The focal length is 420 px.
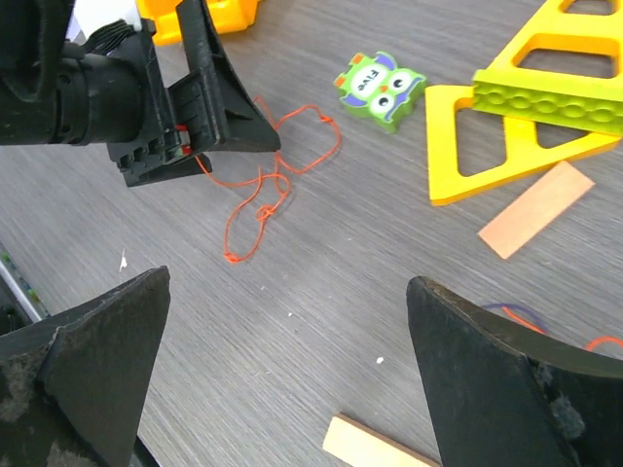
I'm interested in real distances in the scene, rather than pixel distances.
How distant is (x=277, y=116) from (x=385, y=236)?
16.3 cm

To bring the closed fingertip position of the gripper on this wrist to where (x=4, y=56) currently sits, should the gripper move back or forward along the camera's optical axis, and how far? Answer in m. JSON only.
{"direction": "forward", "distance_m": 0.041}

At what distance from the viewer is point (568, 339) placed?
0.27 meters

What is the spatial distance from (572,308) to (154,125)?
0.30 m

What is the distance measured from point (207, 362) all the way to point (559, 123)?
12.83 inches

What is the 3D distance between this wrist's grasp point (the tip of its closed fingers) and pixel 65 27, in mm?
170

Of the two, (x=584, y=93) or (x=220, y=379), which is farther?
(x=220, y=379)

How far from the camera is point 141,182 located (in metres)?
0.34

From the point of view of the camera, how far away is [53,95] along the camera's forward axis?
0.23 meters

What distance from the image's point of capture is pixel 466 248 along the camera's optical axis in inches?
12.19

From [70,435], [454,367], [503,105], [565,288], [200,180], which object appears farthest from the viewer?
[200,180]

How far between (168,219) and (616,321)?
37.4 cm

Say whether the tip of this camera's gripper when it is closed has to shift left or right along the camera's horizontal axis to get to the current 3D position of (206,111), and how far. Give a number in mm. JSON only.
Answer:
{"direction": "left", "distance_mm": 58}

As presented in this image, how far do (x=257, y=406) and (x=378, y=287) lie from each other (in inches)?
5.34

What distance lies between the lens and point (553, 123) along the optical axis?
0.956 ft

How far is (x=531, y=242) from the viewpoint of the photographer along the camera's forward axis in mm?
295

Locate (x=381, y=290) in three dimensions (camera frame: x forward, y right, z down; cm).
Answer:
(32.4, 5.3, 4.4)

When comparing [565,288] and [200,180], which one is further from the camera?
[200,180]

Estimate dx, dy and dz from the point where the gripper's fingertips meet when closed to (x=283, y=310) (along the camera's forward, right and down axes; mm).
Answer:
(199, -14, 47)

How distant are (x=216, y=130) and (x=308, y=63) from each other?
18.3 cm

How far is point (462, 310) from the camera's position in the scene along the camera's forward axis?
108 millimetres

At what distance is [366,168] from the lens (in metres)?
0.36

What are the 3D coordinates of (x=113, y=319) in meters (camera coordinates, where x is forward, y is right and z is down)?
(0.102, -0.049, 0.021)

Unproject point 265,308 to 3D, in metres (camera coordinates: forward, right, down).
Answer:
(0.355, -0.039, 0.064)

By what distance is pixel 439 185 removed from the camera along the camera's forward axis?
313 mm

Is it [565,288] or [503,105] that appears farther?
[503,105]

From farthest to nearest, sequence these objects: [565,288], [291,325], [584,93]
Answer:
[291,325] > [565,288] > [584,93]
